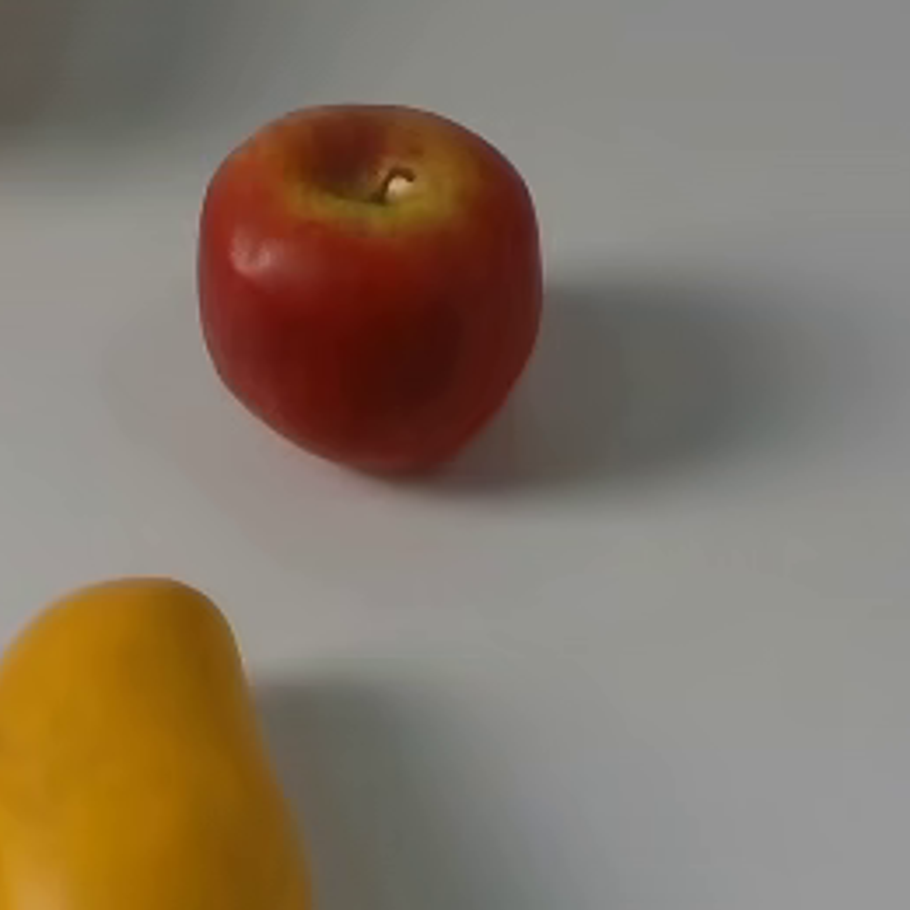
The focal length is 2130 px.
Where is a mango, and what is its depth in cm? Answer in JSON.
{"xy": [131, 862], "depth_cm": 35.5}
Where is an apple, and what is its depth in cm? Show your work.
Location: (369, 278)
Opposite edges: (369, 106), (369, 470)
Span in the image = 470 - 106 = 364 px
Actual span ≈ 8.1 cm
Distance from the camera = focal length · actual span / span in the image = 2130 · 8.1 / 364 = 47.4 cm
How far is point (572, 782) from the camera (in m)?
0.454
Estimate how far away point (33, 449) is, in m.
0.509
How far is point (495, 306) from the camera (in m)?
0.465
